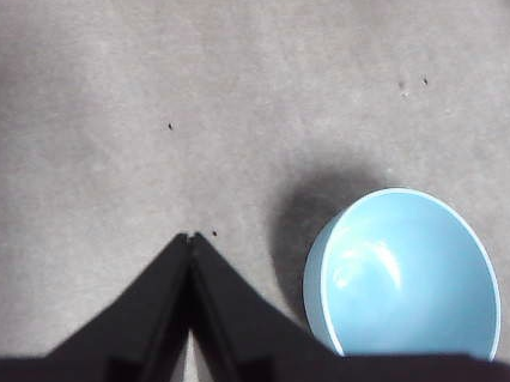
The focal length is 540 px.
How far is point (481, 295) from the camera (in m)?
0.333
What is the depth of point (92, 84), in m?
0.337
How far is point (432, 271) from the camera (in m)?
0.354
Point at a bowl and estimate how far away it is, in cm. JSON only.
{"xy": [401, 274], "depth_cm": 36.7}
